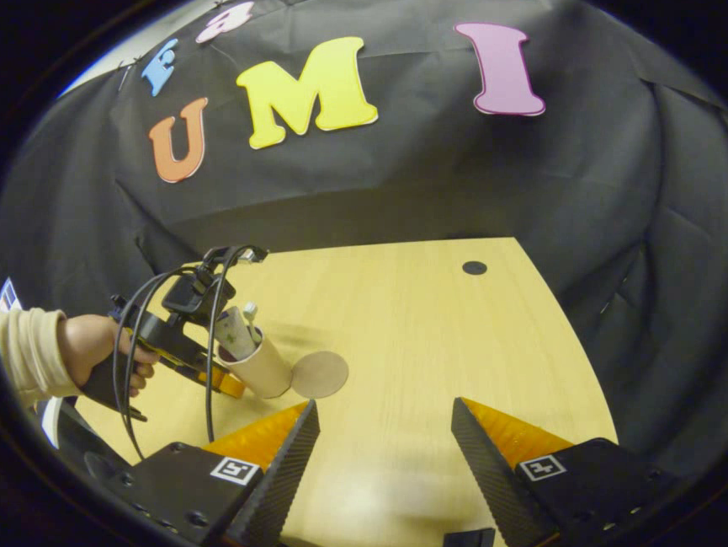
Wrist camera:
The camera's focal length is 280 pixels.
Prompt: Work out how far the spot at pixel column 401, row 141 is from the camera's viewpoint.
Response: Somewhere near 54.0 cm.

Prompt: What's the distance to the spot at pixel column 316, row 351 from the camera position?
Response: I'd estimate 41.8 cm.

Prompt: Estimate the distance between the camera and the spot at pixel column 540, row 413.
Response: It's about 24.0 cm away.

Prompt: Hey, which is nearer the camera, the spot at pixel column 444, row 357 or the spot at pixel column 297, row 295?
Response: The spot at pixel column 444, row 357 is closer to the camera.

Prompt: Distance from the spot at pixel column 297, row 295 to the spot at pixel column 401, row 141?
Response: roughly 44.8 cm

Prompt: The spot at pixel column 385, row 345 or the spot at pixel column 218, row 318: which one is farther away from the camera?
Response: Farther: the spot at pixel column 385, row 345

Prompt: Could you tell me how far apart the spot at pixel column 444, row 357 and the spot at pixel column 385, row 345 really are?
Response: Straight line: 9.4 cm.

